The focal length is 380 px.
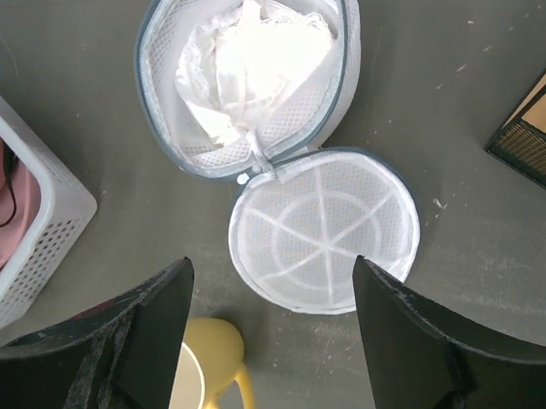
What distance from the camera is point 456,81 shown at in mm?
339

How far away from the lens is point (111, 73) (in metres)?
0.467

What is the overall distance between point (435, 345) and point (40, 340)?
0.251ft

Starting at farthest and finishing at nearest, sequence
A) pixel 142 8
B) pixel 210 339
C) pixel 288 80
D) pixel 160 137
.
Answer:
pixel 142 8, pixel 288 80, pixel 210 339, pixel 160 137

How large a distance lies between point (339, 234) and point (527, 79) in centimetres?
21.0

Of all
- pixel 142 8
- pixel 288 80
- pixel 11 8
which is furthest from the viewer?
pixel 11 8

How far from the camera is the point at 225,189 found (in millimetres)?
407

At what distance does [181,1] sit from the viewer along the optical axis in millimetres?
277

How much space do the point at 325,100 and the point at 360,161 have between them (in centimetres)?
5.6

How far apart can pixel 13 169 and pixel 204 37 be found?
0.922 feet

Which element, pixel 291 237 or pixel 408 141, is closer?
pixel 291 237

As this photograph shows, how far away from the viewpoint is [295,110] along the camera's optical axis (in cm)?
28.8

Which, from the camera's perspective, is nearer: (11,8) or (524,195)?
(524,195)

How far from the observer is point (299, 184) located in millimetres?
301

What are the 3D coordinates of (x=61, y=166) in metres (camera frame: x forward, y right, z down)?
(0.451, -0.249, -0.045)

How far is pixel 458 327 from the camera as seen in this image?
0.081 m

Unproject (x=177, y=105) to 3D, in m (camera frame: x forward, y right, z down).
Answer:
(0.320, -0.079, -0.083)

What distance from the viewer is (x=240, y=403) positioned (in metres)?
0.387

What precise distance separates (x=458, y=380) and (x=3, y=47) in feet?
2.182

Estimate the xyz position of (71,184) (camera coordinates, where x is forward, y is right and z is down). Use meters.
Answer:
(0.420, -0.221, -0.022)

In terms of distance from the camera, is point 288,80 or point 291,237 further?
point 288,80

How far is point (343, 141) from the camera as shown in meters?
0.368

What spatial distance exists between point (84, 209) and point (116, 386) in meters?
0.394
